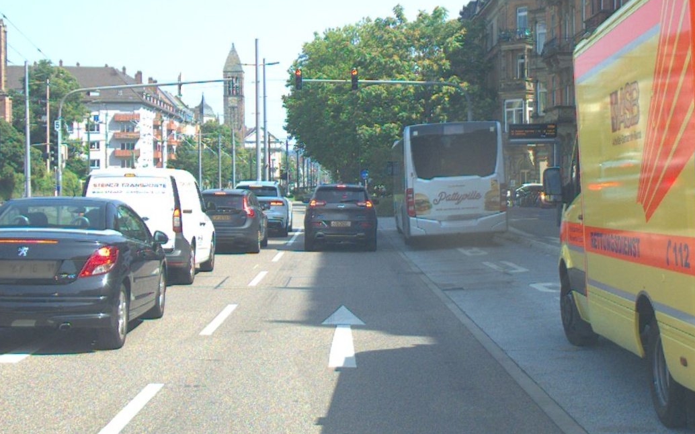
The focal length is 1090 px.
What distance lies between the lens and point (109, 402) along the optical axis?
7693 mm

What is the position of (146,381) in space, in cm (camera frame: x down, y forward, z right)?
(124, 862, -158)

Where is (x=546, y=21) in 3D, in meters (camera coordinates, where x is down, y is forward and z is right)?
(-11.66, 67.26, 12.41)

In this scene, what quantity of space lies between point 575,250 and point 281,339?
3.09 meters

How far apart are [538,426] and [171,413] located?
248 centimetres

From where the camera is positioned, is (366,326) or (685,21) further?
(366,326)

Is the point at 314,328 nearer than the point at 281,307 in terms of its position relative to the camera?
Yes

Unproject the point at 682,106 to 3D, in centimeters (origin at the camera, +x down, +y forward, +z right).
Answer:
(-58, 599, 186)

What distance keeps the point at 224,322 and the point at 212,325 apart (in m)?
0.31

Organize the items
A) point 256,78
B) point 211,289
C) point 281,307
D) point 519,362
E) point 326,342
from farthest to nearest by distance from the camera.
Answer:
point 256,78
point 211,289
point 281,307
point 326,342
point 519,362

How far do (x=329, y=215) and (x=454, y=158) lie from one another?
338 cm

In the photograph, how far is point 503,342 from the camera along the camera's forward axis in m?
11.0

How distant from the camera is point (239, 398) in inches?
314

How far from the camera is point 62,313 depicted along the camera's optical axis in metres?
9.92

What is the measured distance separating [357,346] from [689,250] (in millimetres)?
5093

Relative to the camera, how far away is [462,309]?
45.9ft

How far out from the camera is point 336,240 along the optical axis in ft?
89.0

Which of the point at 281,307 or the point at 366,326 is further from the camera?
the point at 281,307

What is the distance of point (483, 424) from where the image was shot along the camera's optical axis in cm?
715

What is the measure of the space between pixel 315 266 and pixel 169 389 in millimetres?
13566

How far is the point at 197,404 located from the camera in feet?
25.4

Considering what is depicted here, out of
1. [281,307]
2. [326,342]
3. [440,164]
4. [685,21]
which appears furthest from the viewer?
[440,164]

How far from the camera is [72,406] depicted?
25.0 feet
